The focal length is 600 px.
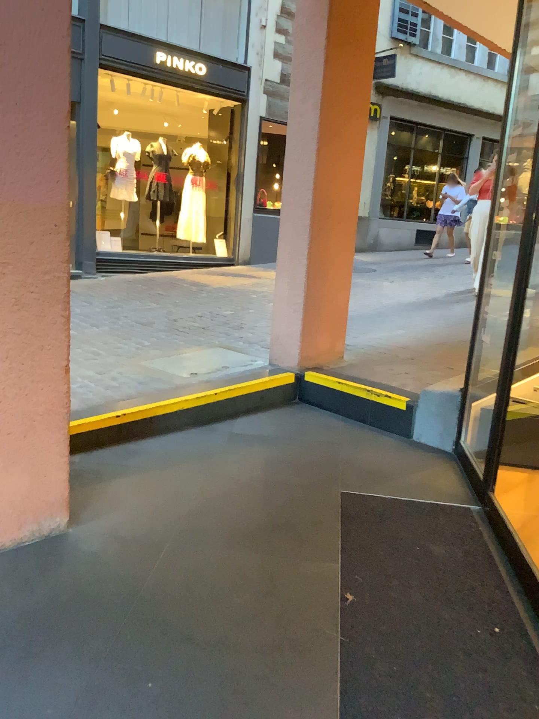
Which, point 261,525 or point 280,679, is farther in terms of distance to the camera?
point 261,525

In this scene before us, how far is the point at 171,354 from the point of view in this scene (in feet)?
14.0

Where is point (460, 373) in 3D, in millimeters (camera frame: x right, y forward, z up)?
(1212, 3795, -138)

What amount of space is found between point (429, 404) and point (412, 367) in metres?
0.73

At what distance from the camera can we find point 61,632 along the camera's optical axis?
1614mm

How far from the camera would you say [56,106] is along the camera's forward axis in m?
1.80

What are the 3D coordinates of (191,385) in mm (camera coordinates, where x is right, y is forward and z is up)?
(-465, 3607, -199)

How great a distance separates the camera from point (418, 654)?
63.9 inches

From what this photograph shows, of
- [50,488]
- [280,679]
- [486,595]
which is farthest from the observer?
[50,488]

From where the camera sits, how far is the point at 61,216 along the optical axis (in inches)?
74.3

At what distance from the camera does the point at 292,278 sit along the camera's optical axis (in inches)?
156

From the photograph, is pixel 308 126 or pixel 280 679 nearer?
pixel 280 679

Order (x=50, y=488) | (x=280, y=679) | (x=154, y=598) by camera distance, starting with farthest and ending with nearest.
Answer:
(x=50, y=488) → (x=154, y=598) → (x=280, y=679)

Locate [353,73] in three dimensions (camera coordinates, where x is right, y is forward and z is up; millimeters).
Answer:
(523, 3689, 1708)

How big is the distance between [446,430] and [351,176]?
1.69 meters

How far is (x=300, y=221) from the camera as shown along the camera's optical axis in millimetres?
3846

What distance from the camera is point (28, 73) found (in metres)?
1.74

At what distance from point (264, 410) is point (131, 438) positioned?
91cm

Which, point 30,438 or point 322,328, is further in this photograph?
point 322,328

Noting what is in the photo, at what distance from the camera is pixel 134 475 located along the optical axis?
2635 mm

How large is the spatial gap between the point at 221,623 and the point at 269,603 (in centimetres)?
17

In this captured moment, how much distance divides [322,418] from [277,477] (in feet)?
3.11

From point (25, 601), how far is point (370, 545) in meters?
1.16
